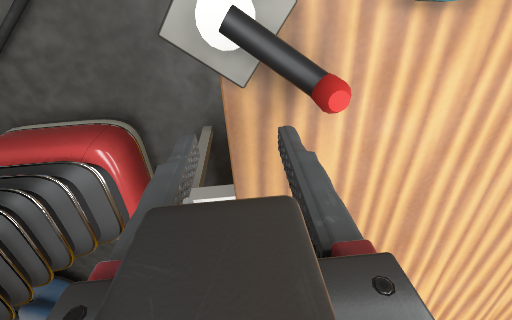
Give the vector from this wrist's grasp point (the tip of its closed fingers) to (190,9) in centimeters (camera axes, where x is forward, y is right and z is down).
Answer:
(-1.7, -2.7, -7.7)

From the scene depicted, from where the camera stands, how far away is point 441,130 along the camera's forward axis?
0.213m

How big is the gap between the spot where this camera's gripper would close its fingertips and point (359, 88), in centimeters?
10.1

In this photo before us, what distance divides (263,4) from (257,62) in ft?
0.109

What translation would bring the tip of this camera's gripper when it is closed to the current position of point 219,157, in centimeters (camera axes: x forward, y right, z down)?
(92.8, -14.7, 0.2)

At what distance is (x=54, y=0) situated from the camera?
0.779m

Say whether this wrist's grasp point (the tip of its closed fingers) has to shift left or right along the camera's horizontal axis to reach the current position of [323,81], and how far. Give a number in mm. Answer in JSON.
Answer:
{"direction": "right", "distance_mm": 50}

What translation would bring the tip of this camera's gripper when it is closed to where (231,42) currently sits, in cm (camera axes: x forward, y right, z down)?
(-2.0, -0.3, -5.7)

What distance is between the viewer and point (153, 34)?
84.3 centimetres

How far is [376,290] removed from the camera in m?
0.055

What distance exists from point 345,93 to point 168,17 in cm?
11.4

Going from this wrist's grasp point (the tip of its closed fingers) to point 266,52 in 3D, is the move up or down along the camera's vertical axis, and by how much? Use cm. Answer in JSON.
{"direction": "up", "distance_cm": 4.8}

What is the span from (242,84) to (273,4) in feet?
0.168

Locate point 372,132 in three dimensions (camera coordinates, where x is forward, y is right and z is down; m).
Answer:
(0.209, 0.097, -0.023)

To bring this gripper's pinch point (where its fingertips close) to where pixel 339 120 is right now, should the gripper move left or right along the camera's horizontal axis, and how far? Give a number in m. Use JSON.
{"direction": "right", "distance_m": 0.079}

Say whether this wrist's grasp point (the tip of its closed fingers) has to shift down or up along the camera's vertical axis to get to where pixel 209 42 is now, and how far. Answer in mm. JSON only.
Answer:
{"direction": "up", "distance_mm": 56}

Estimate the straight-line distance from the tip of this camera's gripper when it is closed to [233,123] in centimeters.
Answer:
3.4

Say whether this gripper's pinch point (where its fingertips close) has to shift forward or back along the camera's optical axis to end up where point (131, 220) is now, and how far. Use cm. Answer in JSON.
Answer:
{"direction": "back", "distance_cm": 7.4}

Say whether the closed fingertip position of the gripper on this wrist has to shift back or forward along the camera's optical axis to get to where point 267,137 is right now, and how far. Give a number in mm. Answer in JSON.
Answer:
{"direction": "forward", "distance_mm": 37}

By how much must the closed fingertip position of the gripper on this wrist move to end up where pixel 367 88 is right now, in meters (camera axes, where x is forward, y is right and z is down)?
(0.022, 0.096, -0.042)
